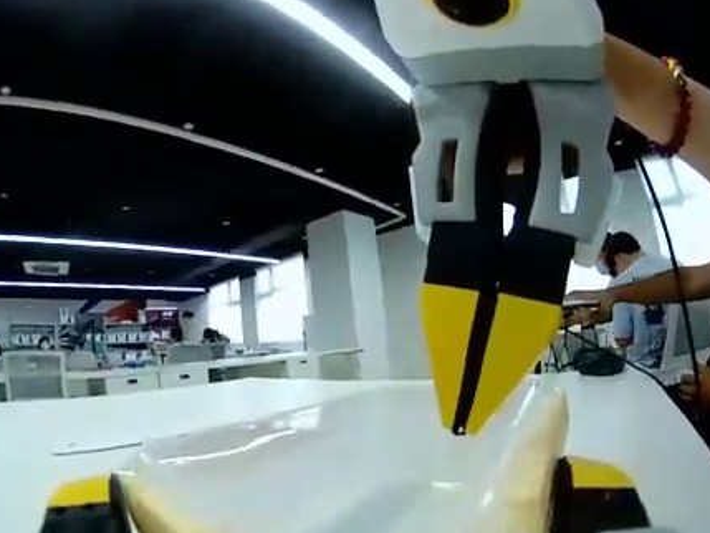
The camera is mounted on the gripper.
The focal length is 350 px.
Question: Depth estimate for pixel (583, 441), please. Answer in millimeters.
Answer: Its depth is about 235 mm.

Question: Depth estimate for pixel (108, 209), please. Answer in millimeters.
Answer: Its depth is about 3532 mm.

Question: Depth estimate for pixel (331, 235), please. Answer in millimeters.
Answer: Its depth is about 4678 mm.

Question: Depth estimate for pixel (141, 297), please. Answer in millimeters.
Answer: Its depth is about 5457 mm.

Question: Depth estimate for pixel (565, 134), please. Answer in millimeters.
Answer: Its depth is about 88 mm.

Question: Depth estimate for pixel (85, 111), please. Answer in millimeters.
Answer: Its depth is about 1893 mm.

